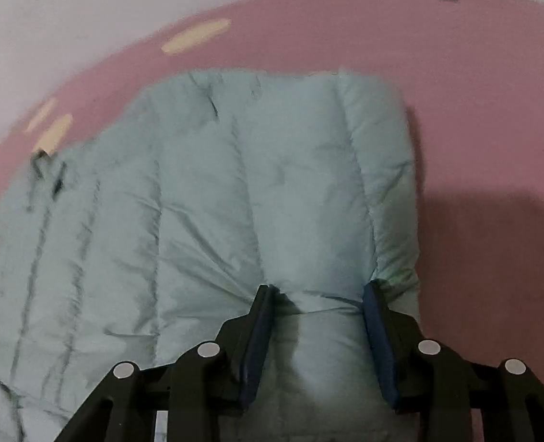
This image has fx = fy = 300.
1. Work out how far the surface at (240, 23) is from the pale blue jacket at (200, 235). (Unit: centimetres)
Looks like 38.4 centimetres.
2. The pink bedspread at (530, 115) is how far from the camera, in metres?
Depth: 0.150 metres.
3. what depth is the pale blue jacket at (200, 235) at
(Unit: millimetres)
About 140 millimetres.
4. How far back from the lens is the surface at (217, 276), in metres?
Close to 0.126 metres.
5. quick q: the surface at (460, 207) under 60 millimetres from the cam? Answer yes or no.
no
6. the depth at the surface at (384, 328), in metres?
Maybe 0.079 metres.
